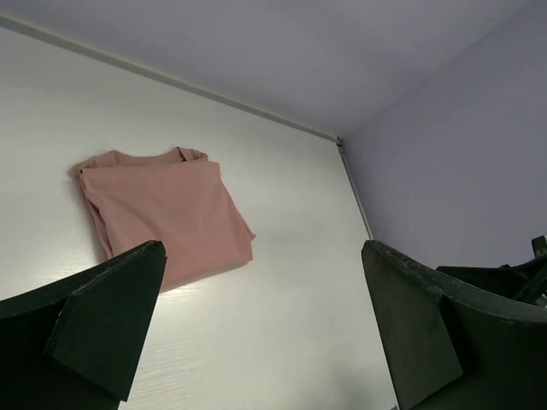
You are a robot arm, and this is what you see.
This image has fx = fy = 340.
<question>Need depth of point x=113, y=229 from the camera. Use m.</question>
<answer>0.461 meters</answer>
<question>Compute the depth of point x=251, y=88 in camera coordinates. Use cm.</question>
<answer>78.1 centimeters</answer>
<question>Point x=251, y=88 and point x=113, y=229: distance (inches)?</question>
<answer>18.8 inches</answer>
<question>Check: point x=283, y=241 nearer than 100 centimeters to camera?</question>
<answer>yes</answer>
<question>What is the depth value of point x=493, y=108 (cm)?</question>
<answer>76.7 centimeters</answer>
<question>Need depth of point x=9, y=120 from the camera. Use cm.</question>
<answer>44.1 centimeters</answer>
